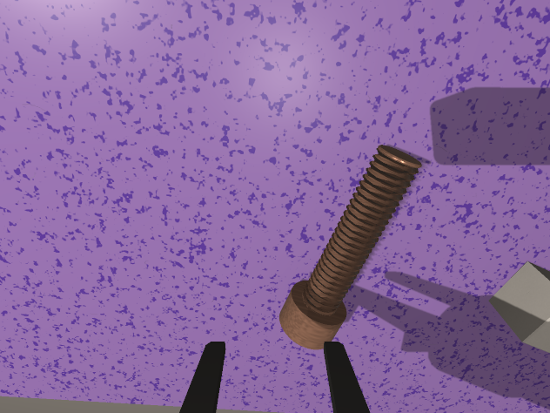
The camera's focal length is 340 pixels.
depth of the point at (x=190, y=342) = 21.1 cm.
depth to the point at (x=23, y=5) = 12.9 cm.
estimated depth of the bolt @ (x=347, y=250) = 15.1 cm.
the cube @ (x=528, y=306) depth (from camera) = 17.4 cm.
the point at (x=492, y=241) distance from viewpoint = 17.9 cm.
